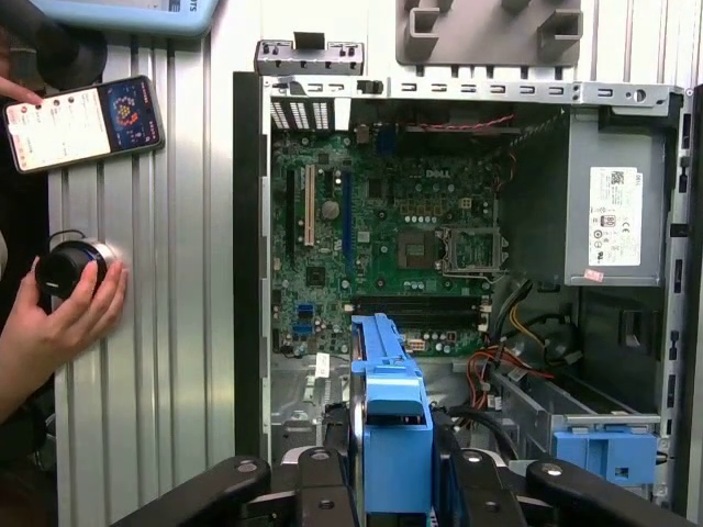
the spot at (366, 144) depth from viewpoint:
47.0 centimeters
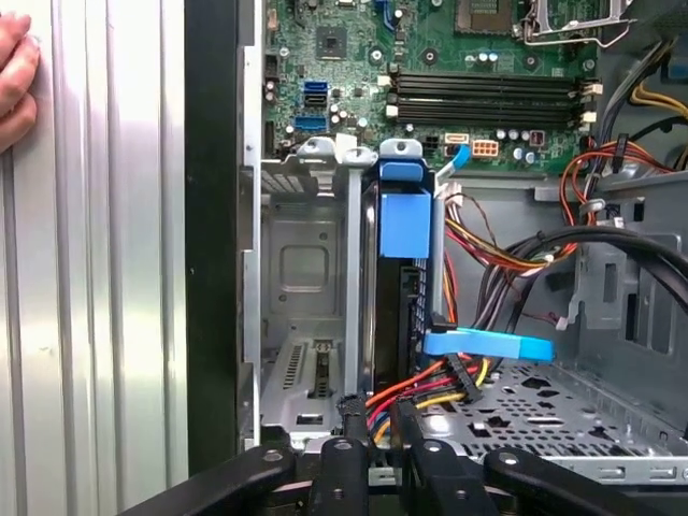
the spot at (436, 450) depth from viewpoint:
11.0 centimeters
